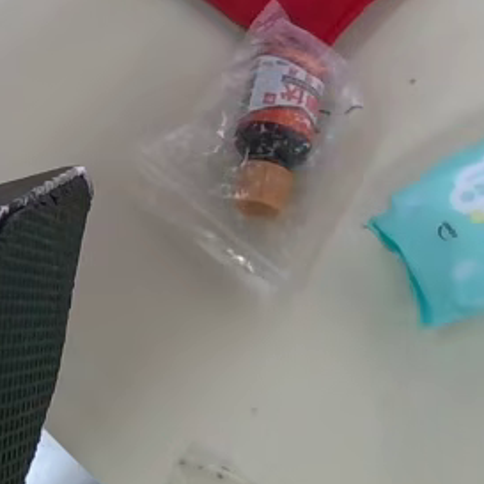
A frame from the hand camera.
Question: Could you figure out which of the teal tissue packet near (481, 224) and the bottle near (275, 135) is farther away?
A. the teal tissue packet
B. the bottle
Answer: B

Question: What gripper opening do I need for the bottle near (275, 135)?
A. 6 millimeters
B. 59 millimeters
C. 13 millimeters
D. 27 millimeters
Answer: D

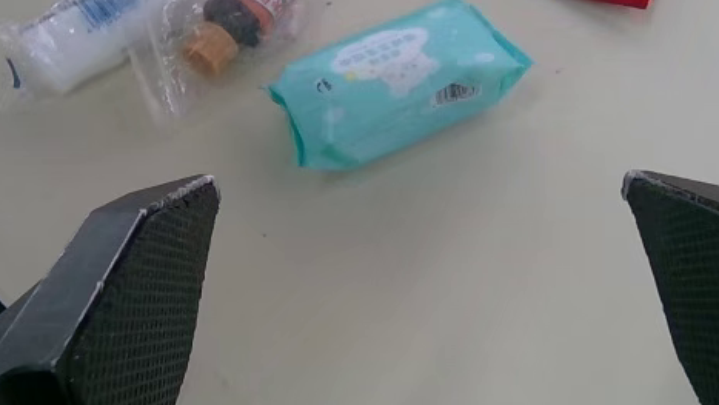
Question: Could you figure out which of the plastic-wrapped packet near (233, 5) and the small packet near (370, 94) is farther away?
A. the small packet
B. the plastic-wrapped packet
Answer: B

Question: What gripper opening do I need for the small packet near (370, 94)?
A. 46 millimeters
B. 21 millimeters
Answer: A

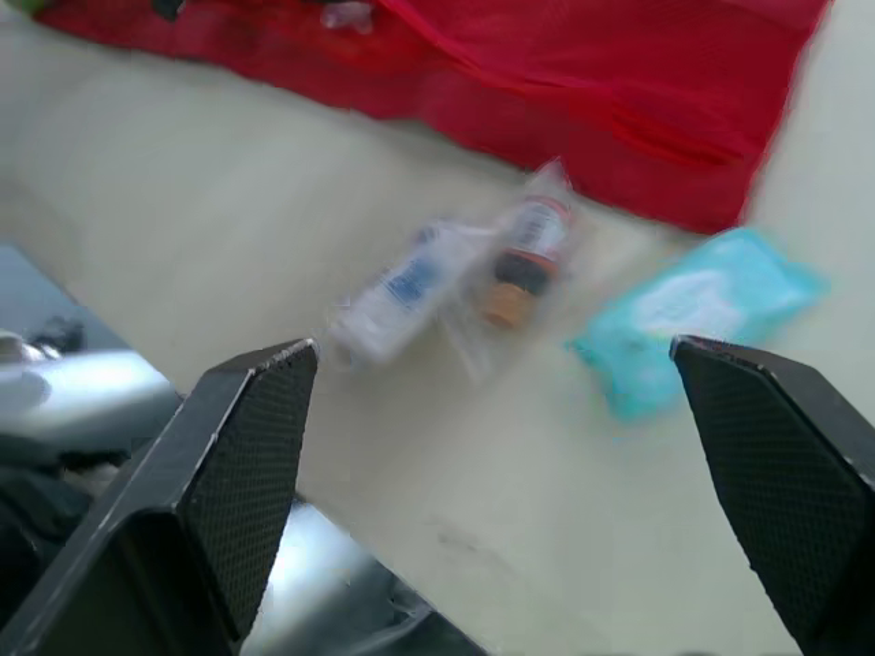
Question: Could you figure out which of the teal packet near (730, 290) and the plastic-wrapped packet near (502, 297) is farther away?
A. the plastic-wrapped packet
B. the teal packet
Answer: A

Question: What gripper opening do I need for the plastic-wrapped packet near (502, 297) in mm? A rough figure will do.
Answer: 31 millimeters

